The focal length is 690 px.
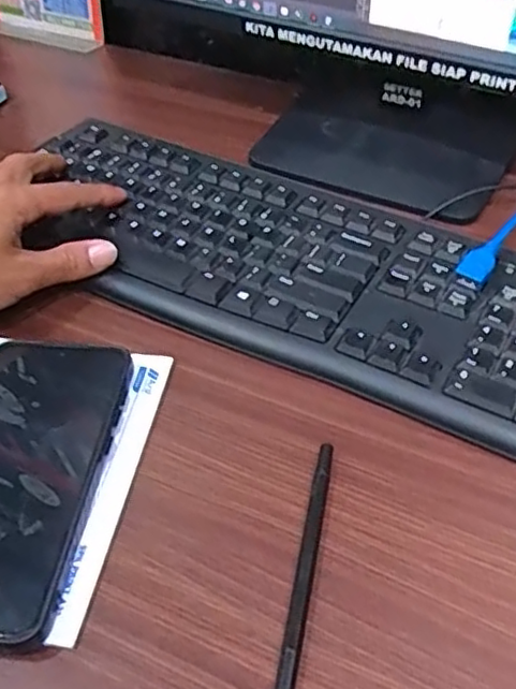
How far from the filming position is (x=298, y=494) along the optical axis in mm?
340

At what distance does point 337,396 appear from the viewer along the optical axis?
0.382 m

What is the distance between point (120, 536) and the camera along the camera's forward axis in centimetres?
33.0

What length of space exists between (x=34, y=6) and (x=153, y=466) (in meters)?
0.608

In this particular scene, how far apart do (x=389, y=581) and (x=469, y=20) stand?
367 mm

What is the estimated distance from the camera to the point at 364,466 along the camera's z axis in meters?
0.352

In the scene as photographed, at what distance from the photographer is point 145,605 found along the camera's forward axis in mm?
306

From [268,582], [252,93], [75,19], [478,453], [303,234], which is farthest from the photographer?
[75,19]

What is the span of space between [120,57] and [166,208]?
316mm

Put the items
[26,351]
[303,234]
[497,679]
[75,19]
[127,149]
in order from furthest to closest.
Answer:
[75,19]
[127,149]
[303,234]
[26,351]
[497,679]

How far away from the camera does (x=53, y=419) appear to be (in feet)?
1.178

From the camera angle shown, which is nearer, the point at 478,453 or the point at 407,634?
the point at 407,634

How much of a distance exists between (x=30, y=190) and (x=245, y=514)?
9.51 inches

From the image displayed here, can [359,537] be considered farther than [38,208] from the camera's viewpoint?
No

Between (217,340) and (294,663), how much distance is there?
188 mm

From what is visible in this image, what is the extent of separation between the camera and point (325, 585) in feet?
1.010

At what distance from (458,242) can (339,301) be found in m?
0.097

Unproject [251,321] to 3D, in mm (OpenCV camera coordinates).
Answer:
(-3, -14, 405)

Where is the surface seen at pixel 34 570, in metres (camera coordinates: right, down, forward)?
(-0.095, 0.097, 0.302)

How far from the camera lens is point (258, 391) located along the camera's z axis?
1.274 feet

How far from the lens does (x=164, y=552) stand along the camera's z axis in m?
0.323

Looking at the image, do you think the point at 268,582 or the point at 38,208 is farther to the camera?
the point at 38,208

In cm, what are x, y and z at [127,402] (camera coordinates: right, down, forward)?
(-7.0, 3.1, 37.4)
